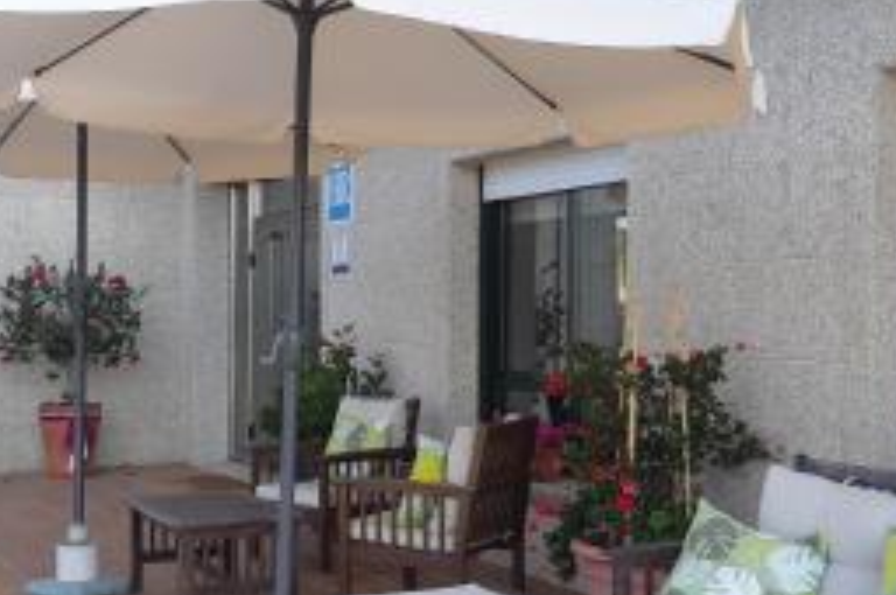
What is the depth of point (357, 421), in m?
7.12
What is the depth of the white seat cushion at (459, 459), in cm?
580.1
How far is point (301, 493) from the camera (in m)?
6.70
